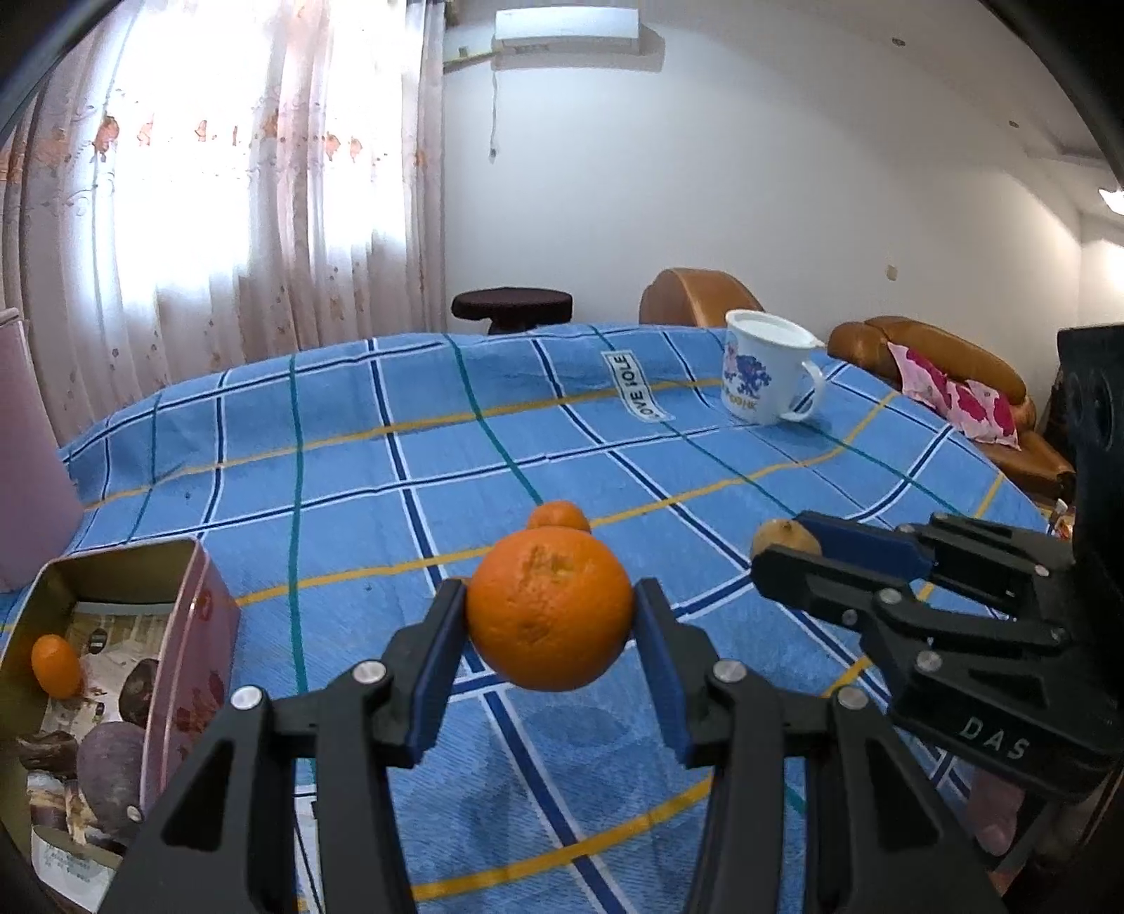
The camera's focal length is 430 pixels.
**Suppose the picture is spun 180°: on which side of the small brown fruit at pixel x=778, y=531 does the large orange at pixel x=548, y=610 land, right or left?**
right

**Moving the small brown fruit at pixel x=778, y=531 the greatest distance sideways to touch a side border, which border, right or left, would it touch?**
left

